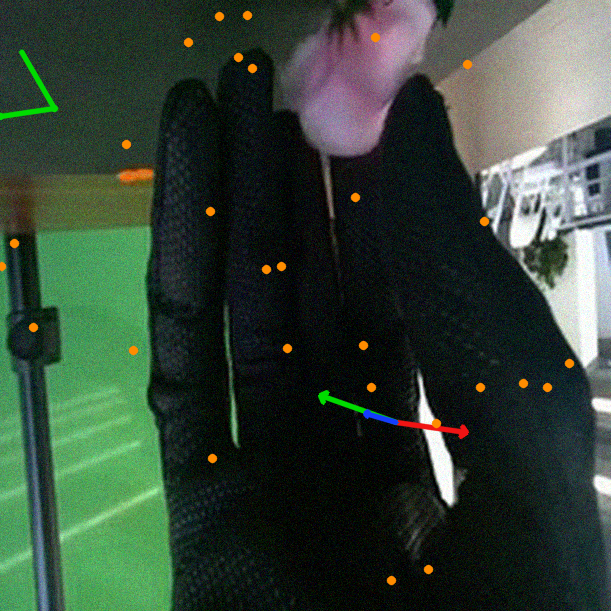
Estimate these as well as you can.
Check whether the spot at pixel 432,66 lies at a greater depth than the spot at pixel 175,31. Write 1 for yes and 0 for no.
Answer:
1
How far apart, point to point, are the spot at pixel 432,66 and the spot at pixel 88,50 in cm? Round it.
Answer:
16
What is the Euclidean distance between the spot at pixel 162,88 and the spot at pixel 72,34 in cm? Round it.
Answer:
4
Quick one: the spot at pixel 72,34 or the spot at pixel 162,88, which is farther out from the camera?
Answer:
spot at pixel 162,88
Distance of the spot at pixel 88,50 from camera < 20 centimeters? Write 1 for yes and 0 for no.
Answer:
1
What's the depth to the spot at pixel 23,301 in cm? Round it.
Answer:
28
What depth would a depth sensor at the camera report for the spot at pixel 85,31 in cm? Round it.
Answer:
11
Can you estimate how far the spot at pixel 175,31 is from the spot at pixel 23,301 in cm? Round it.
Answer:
27
